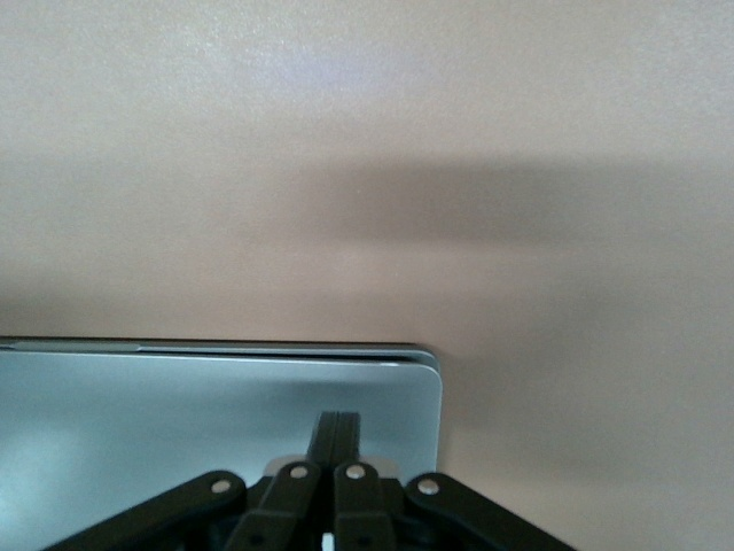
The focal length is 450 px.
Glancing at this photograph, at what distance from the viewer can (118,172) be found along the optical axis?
16.7 centimetres

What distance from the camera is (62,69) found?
0.156 m

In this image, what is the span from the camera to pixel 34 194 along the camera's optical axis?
17.1 centimetres

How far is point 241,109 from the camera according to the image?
0.160m

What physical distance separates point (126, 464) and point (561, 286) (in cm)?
20.8

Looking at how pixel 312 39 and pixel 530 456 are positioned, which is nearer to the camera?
pixel 312 39

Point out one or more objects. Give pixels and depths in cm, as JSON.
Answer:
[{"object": "lid", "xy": [138, 413], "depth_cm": 19.3}]

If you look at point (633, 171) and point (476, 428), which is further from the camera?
point (476, 428)

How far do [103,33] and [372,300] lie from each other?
0.136 metres

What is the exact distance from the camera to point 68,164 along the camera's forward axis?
16.7 centimetres

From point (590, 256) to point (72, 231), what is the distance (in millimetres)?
206

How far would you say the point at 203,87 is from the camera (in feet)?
0.517

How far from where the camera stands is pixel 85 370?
18.6cm

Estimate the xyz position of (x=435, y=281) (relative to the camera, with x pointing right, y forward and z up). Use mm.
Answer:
(26, 180, -2)

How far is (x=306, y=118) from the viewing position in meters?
0.161

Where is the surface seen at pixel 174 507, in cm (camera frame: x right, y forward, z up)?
(-4.5, 10.1, -5.3)

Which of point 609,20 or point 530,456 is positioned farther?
point 530,456

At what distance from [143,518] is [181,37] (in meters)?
0.148
